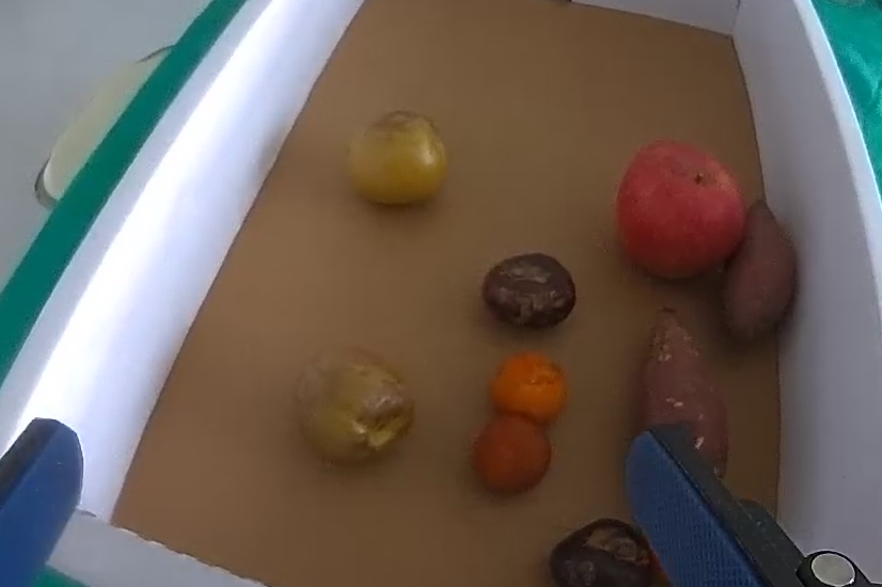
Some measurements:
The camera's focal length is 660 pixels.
Question: Of the two, the red apple and the yellow-orange round fruit at (397, 160), which one is farther back? Answer in JSON.
Answer: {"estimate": "yellow-orange round fruit"}

Question: If I drew a straight line from the yellow-orange round fruit at (397, 160) to the red apple at (681, 208), how long would it be? Give it in mm. Roughly is fine. Answer in JSON.
Answer: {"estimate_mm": 145}

Question: Tell me the width of the yellow-orange round fruit at (397, 160) in the real world. Give it in mm. Roughly is fine. Answer in JSON.
Answer: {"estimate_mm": 51}

